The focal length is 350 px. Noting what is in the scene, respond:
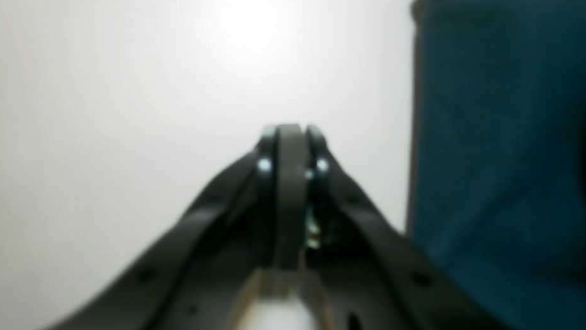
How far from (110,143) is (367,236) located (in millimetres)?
97

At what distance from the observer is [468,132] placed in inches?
5.40

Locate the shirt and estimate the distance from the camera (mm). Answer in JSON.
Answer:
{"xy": [505, 127], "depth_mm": 136}

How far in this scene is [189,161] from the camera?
0.124m

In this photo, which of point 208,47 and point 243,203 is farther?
point 208,47

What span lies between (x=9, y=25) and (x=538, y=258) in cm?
21.8

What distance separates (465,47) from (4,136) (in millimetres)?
175

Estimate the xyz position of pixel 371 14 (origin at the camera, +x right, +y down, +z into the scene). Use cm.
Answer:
(3.1, -6.0, 13.8)

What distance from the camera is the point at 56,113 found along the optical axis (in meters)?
0.121

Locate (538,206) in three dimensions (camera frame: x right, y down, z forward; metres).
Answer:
(0.098, 0.017, 0.139)

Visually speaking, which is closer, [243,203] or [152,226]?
[243,203]

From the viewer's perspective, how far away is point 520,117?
0.446ft

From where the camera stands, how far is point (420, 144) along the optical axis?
0.139 m

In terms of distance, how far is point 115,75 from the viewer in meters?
0.124

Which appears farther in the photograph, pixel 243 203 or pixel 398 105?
pixel 398 105

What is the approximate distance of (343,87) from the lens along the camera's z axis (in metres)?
0.134

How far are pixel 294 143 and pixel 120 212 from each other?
6.9 centimetres

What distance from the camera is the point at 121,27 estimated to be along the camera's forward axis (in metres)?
0.126
